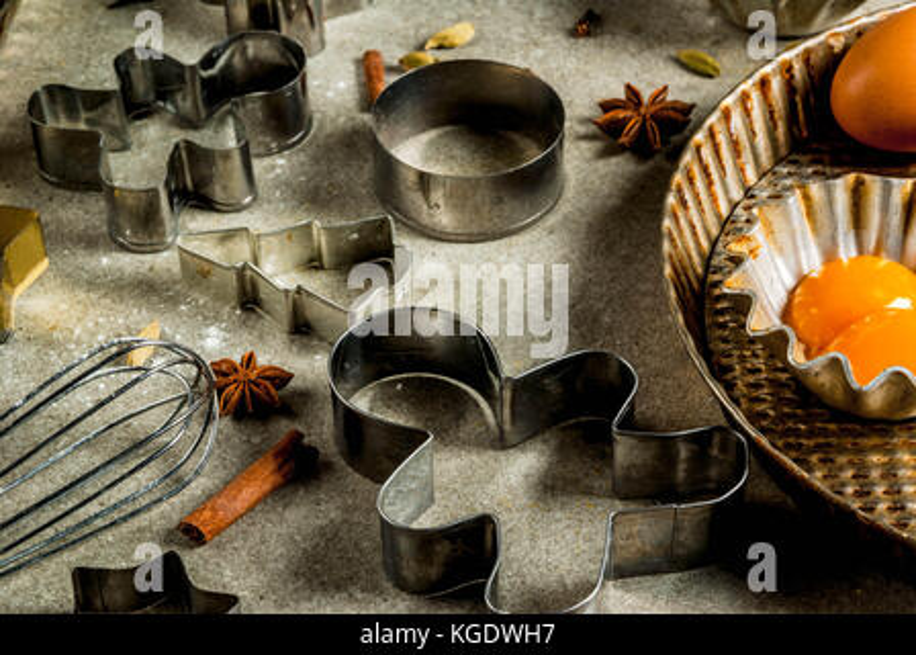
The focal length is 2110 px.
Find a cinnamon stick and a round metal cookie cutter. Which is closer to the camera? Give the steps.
Cinnamon stick: pixel (250, 488), depth ≈ 53.6 cm
Round metal cookie cutter: pixel (469, 150), depth ≈ 63.8 cm
Depths: 53.6 < 63.8
Closer: cinnamon stick
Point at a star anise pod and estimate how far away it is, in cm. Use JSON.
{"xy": [645, 119], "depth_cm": 63.3}
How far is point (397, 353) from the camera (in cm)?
56.5
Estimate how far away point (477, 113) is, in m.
0.64
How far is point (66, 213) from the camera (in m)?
0.61
